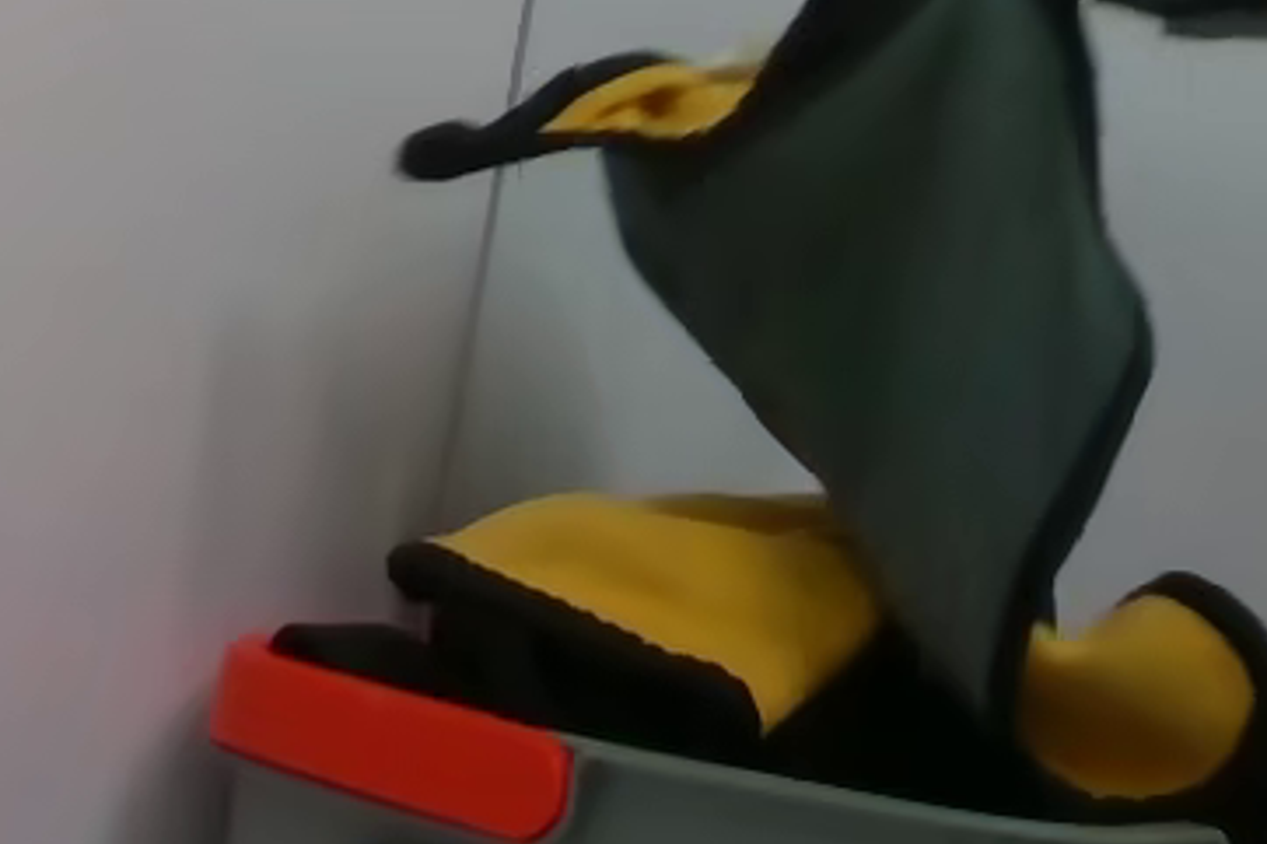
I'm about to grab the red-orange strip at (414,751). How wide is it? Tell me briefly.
Around 24 millimeters across.
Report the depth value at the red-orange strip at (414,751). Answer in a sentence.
That's 492 millimeters.
